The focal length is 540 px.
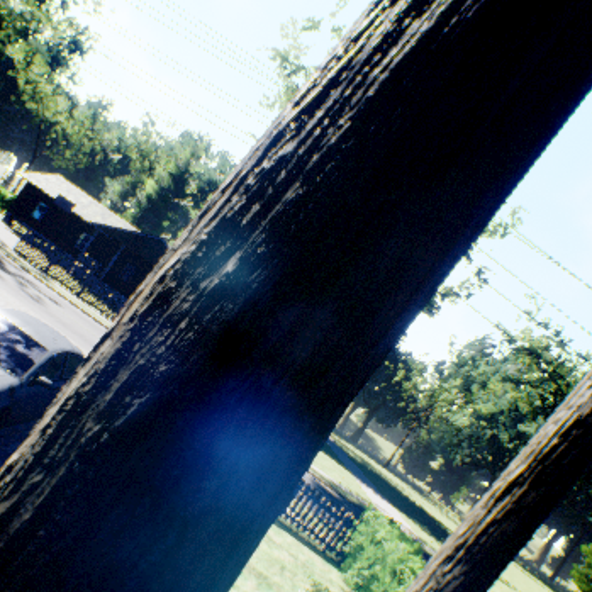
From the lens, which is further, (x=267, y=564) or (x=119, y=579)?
(x=267, y=564)

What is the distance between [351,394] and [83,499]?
0.76 meters

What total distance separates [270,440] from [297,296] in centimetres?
38

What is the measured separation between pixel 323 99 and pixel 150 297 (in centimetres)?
73

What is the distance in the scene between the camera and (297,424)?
1429 mm

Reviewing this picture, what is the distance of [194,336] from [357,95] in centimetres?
78

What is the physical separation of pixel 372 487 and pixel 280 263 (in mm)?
44219

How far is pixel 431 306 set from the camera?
3491 centimetres

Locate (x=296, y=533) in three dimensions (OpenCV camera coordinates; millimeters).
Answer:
(-27, 6629, 14616)

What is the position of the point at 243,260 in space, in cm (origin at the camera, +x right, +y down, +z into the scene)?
(-14, -9, 141)

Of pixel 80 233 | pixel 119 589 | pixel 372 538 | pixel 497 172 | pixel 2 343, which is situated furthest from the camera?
pixel 80 233

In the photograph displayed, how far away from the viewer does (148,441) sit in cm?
131

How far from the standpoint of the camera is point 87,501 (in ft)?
4.19

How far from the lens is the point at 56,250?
1882 inches

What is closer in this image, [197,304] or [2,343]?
[197,304]

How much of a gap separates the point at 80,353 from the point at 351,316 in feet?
31.3

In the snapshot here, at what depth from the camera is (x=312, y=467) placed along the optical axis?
96.5 feet

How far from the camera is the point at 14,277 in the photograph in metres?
23.3

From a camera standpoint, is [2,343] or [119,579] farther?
[2,343]

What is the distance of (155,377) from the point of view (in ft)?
4.39

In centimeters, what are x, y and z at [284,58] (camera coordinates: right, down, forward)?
(-86, -1302, 3168)

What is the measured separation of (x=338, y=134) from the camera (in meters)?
1.49

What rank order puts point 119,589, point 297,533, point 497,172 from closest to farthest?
point 119,589, point 497,172, point 297,533
